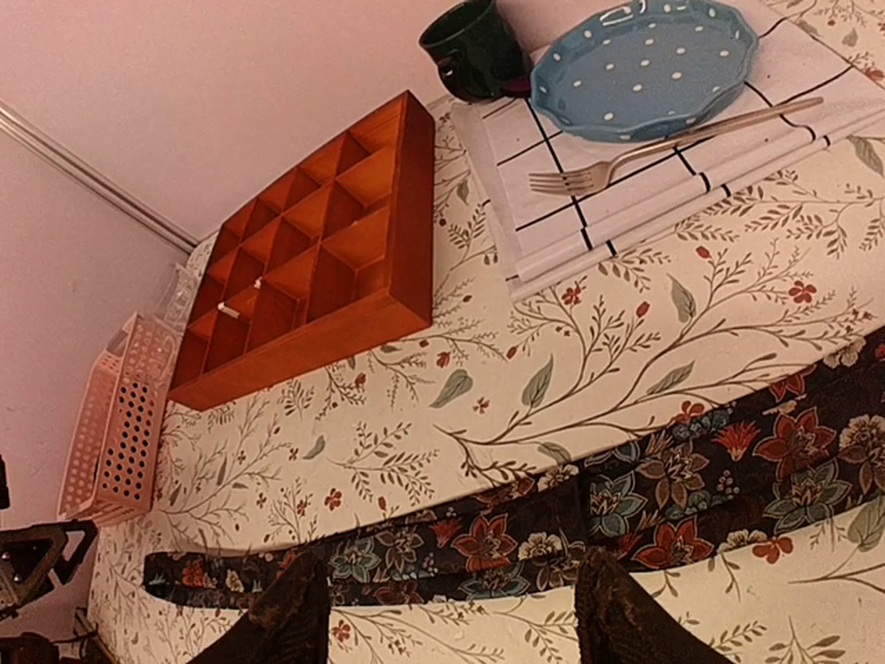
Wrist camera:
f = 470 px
My fingers vs the blue dotted plate at pixel (646, 68): how far apart, left to right?
(A) right by 6 inches
(B) left by 6 inches
(A) right by 6 inches

Exercise: find the lateral displacement from the fingertips to the fork at pixel (588, 180).
(A) left by 4 inches
(B) right by 4 inches
(B) right by 4 inches

Give me the fingertip distance to the fabric at pixel (689, 176).
(A) 7 inches
(B) 4 inches
(C) 11 inches
(C) 11 inches

How much does the wrist need to advance for the fingertips to be even with the blue dotted plate at pixel (646, 68)?
(A) 21 inches
(B) 12 inches
(B) 12 inches

